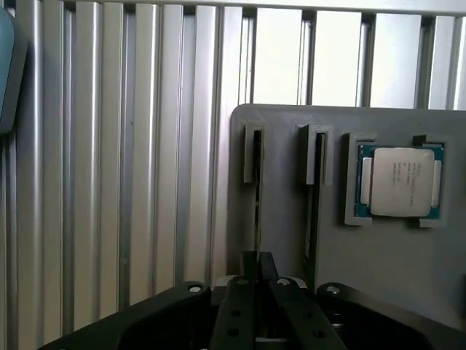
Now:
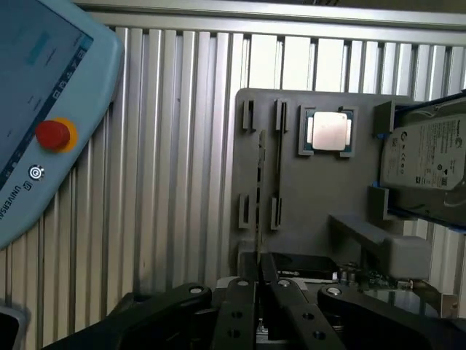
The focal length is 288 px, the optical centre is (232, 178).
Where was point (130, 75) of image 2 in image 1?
[45, 82]
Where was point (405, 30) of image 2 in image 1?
out of view
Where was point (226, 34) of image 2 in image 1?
[212, 8]
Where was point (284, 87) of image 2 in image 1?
[315, 99]
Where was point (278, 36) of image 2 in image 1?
[304, 10]
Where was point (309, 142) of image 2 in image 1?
[365, 203]
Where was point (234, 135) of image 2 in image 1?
[229, 186]
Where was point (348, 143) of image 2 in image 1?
[435, 203]
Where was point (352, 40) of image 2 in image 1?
[437, 15]
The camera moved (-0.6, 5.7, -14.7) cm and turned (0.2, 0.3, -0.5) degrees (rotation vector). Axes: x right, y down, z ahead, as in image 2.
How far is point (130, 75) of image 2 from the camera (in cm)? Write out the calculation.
Match in image 1: (45, 82)
Lens distortion: small
Without the rotation = (45, 82) rotated by (-0.2, -0.3, 0.5) degrees = (44, 81)
Shift in x = 44 − 130 = -86 px
Pixels from centre = 44 − 232 = -188 px
Depth = (focal length × move right − pixels from centre × move ahead) ÷ shift = (288 × (-0.6) − (-188) × (-14.7)) ÷ (-86) = (-172.8 − 2763.6) ÷ (-86) = -2936.4 ÷ (-86) = 34.1 cm
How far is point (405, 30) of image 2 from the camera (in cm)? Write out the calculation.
Match in image 1: out of view, so can't triangulate
Depth by eye ≈ 33.6 cm
